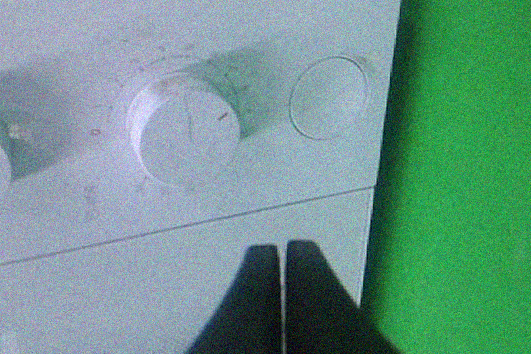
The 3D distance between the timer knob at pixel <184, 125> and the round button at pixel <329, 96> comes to 6.5 cm.
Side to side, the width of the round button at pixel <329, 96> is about 3.6 cm.
